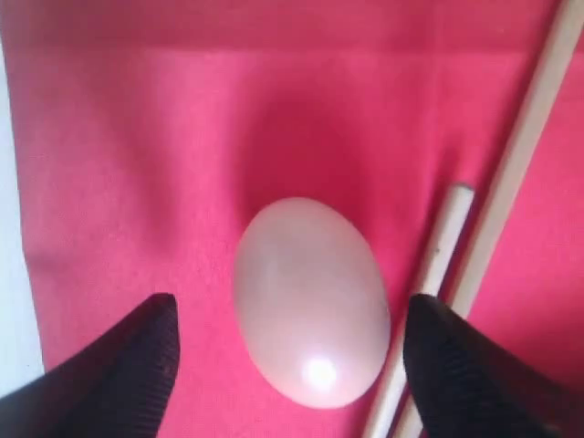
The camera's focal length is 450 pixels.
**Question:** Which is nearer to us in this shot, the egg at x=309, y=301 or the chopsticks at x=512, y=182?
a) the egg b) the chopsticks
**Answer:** a)

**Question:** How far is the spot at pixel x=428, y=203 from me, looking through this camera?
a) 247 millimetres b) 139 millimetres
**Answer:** b)

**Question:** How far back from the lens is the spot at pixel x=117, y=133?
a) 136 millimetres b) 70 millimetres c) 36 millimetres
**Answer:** a)

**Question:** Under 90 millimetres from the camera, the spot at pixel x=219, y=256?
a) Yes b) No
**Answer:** b)

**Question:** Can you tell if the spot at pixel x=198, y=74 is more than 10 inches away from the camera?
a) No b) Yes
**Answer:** a)

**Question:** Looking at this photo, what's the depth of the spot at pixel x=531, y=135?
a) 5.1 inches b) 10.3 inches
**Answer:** a)

